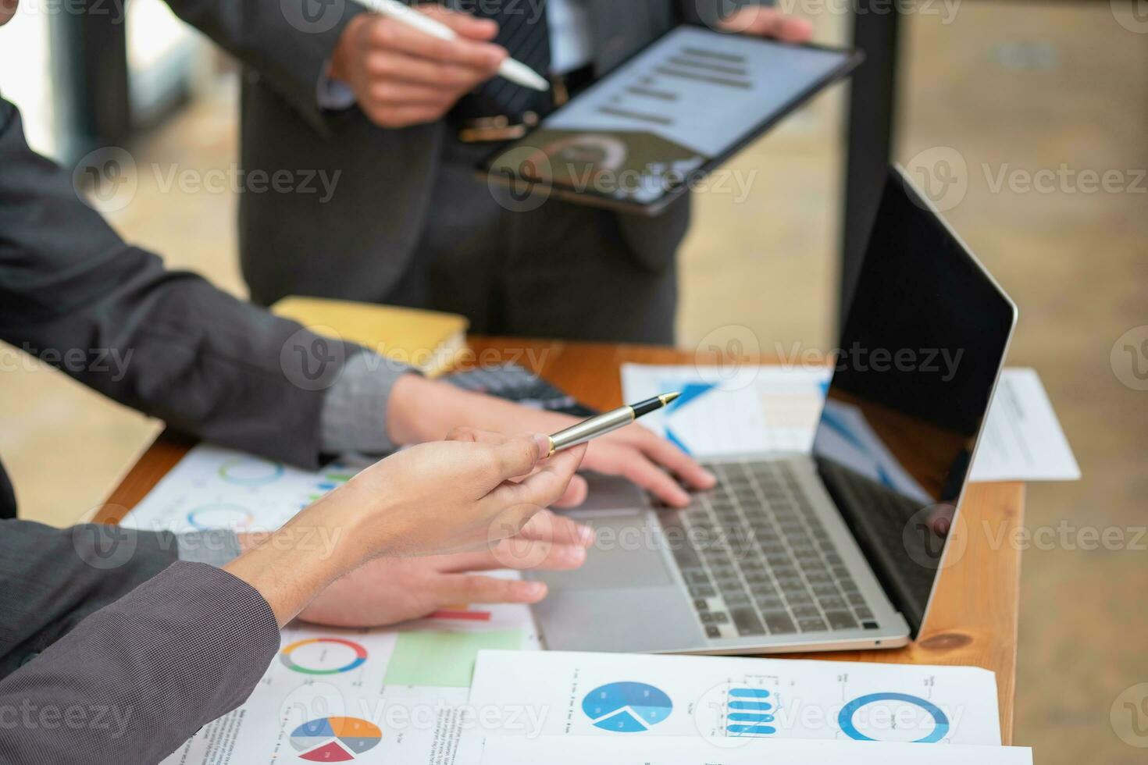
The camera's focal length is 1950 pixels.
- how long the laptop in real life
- That's around 294 mm.
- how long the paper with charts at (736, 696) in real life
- I make the paper with charts at (736, 696) about 279 mm.
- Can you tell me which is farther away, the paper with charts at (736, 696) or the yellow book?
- It's the yellow book.
